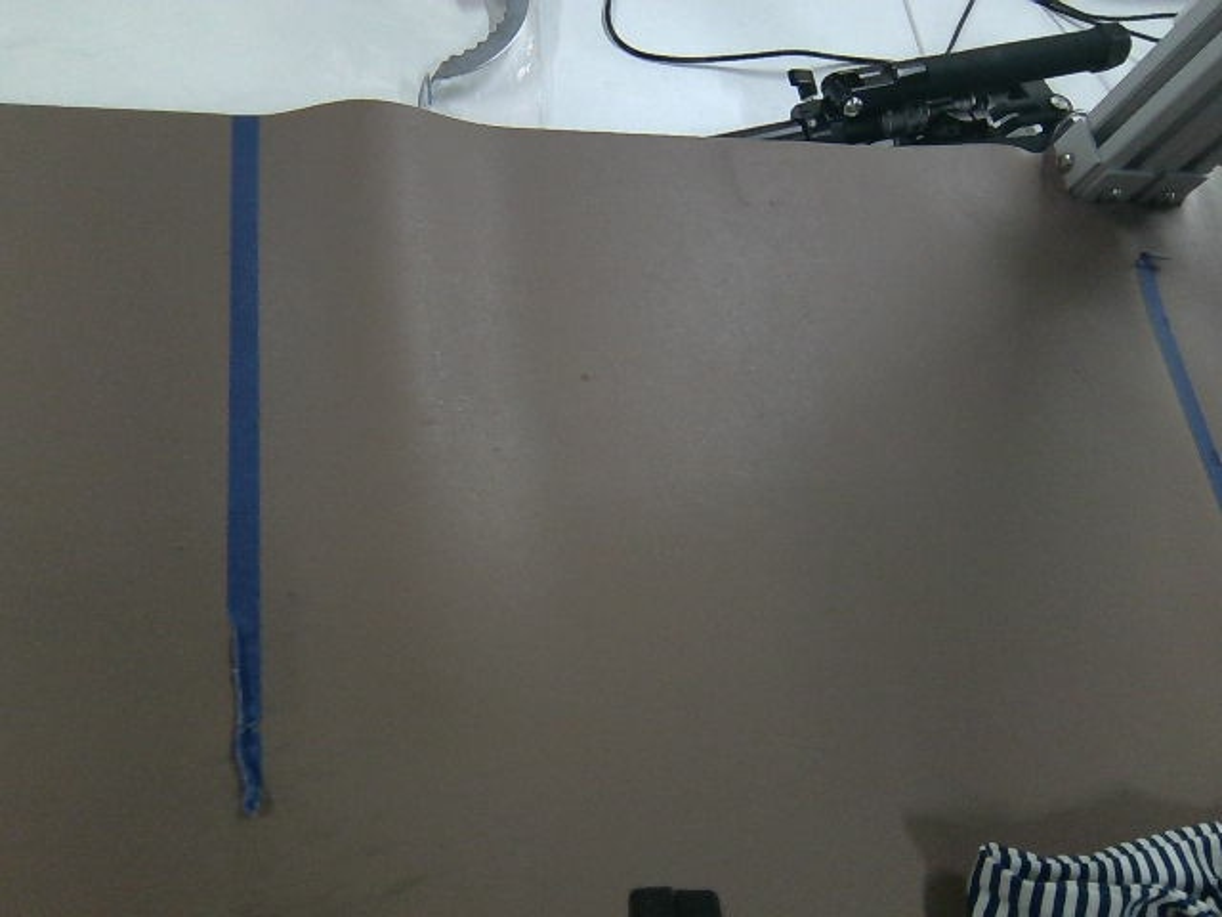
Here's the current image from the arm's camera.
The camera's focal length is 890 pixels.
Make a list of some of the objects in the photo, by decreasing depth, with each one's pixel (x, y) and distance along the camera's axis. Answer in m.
black tripod: [990, 94]; 0.517 m
striped cloth: [1179, 872]; 0.313 m

